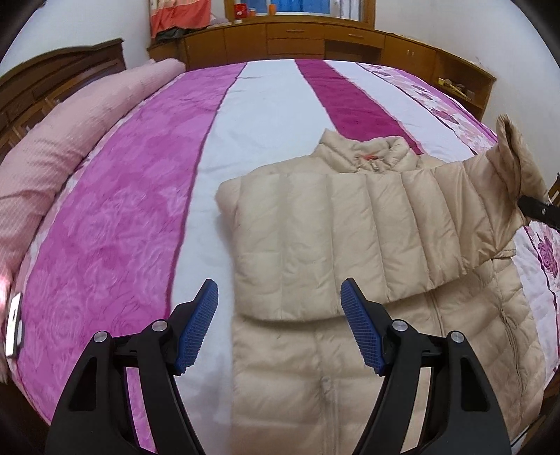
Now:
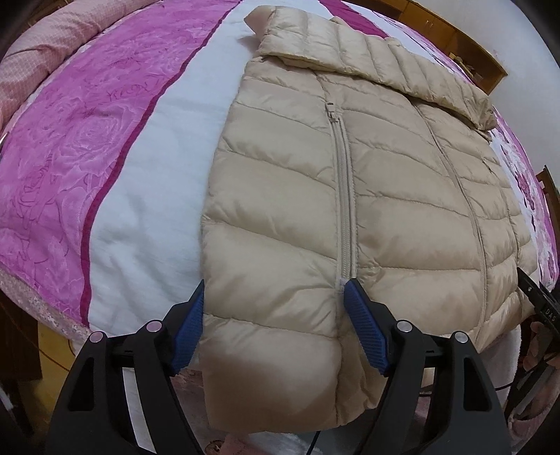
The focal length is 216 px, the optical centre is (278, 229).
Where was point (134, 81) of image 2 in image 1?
[126, 313]
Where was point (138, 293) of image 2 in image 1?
out of view
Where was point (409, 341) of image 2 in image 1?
on the gripper
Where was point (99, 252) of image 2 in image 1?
out of view
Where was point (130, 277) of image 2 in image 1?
out of view
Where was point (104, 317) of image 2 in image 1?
out of view
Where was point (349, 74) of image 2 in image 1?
hidden
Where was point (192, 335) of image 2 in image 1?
on the gripper
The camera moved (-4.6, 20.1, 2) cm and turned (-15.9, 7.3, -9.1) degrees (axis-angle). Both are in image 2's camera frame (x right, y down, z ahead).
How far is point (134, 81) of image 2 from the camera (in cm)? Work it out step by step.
Match in image 1: (126, 313)
Lens distortion: too large to triangulate
Depth ≈ 17.7 cm
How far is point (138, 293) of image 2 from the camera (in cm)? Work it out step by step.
Match in image 1: out of view, so can't triangulate
Depth ≈ 10.4 cm
